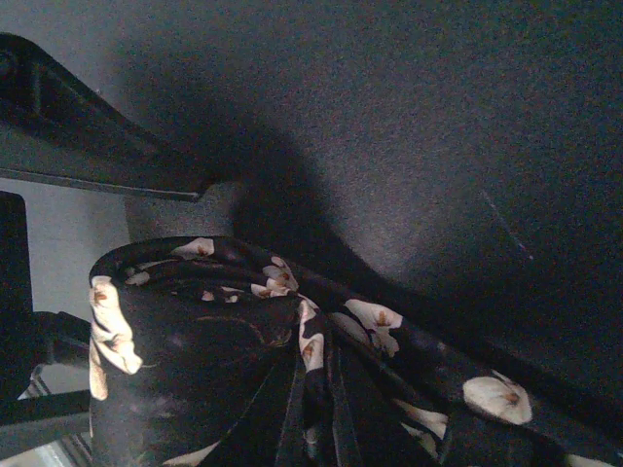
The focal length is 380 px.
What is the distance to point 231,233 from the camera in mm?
113

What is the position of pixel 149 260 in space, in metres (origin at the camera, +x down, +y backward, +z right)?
(0.006, -0.089, -0.037)

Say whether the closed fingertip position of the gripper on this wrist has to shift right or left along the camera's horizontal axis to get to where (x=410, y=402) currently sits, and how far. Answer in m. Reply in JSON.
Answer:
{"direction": "right", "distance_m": 0.019}

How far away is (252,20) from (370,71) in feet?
0.107

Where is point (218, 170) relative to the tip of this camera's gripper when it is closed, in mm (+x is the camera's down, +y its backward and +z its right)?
(-51, -13, -28)

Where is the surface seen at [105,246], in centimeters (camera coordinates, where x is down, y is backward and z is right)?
(0.5, -16.3, -8.7)

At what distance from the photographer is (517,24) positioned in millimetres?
60

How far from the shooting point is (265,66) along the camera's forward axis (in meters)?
0.089

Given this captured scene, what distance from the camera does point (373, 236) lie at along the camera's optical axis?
0.086 m

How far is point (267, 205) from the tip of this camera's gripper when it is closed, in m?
0.044

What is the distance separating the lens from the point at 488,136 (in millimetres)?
67

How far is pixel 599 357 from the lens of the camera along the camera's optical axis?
2.62 inches

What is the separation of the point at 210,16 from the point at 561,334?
104 mm

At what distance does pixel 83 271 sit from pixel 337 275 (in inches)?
5.79

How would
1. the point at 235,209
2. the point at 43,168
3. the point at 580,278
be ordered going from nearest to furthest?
the point at 580,278 → the point at 43,168 → the point at 235,209

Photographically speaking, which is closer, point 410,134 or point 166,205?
point 410,134

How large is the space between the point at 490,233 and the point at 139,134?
0.094 metres

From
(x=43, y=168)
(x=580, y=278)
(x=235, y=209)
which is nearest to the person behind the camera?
(x=580, y=278)

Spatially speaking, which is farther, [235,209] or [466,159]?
[235,209]

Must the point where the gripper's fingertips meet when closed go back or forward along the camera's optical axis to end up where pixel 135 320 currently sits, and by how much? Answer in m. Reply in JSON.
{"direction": "back", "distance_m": 0.019}

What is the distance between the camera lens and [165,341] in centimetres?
7.7

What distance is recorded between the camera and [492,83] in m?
0.064

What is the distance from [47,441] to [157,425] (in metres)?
0.069

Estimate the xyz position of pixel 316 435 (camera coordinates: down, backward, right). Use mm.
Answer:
(41, -78, 2)

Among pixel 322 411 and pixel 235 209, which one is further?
pixel 235 209

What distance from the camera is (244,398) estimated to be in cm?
8.3
